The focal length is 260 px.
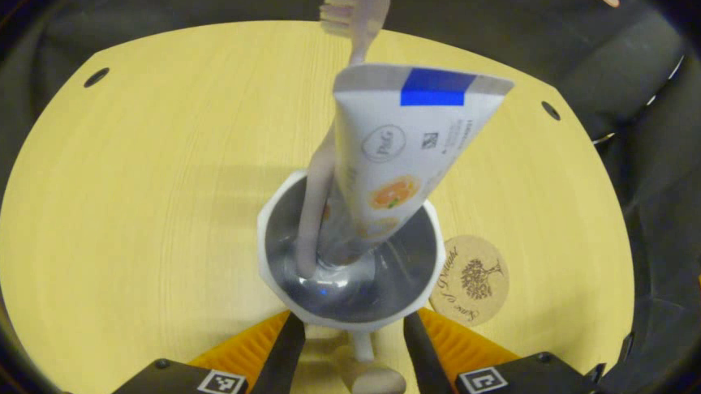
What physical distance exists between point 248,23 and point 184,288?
1.496 feet

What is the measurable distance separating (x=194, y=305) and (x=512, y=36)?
65.3 centimetres

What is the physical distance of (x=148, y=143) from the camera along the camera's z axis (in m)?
0.198

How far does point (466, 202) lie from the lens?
0.769ft

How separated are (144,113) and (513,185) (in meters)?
0.440

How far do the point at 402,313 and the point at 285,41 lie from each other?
399 millimetres

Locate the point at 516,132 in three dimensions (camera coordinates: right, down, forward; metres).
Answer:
(0.240, -0.109, 0.312)

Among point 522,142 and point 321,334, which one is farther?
point 522,142

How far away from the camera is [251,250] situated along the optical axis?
17.8 centimetres

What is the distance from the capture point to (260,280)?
170mm

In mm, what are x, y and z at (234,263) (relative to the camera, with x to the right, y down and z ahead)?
(-85, 55, 170)

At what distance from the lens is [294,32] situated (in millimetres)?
328

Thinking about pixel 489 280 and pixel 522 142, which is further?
pixel 522 142

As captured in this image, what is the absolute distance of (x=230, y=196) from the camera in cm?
19.2

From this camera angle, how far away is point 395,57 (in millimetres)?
334

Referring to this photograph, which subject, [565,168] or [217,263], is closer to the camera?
[217,263]

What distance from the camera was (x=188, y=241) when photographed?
169mm

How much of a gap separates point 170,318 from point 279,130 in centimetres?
20.8

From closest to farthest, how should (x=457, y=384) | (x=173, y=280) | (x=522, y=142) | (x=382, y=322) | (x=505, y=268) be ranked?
(x=457, y=384), (x=382, y=322), (x=173, y=280), (x=505, y=268), (x=522, y=142)

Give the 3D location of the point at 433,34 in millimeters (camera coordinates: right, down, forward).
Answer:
(154, -350, 381)

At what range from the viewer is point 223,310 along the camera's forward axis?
0.153m

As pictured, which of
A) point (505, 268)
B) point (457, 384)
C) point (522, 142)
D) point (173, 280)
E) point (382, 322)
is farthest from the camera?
point (522, 142)

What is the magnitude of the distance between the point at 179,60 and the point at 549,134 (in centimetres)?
60.4
